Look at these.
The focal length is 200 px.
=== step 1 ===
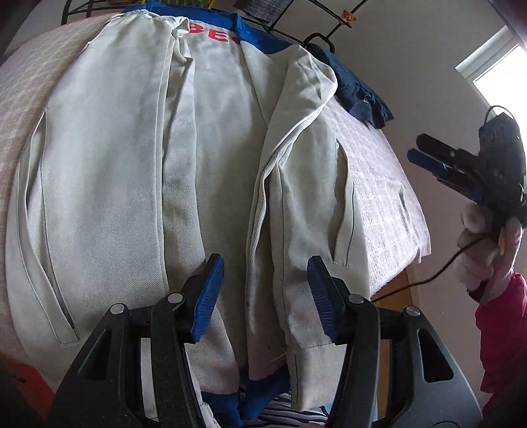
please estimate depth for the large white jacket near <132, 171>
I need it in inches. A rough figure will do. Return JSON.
{"answer_in": 4}
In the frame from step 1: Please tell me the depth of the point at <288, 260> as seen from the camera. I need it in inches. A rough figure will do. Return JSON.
{"answer_in": 5}
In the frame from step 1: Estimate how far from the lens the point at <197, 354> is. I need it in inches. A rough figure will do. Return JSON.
{"answer_in": 4}
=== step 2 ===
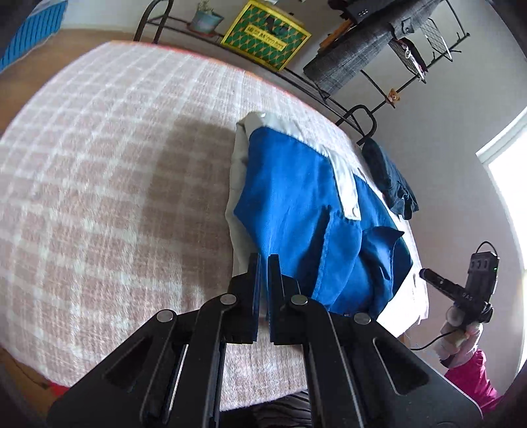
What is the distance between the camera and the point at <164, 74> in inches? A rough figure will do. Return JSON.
{"answer_in": 12}
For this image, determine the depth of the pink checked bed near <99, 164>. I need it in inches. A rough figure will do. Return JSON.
{"answer_in": 7}
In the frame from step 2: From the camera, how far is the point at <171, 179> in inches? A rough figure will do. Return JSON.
{"answer_in": 9}
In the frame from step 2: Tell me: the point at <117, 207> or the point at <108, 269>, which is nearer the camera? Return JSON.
{"answer": "point at <108, 269>"}
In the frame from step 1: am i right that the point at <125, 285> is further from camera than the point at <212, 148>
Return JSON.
{"answer": false}
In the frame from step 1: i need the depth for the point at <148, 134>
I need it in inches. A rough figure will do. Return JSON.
{"answer_in": 5}
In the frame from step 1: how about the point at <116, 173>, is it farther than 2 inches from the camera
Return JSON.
{"answer": true}
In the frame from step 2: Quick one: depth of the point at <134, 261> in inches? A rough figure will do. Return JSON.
{"answer_in": 7}
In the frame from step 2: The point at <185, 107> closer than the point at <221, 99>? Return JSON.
{"answer": true}
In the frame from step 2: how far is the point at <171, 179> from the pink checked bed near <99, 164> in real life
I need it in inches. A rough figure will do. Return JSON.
{"answer_in": 4}
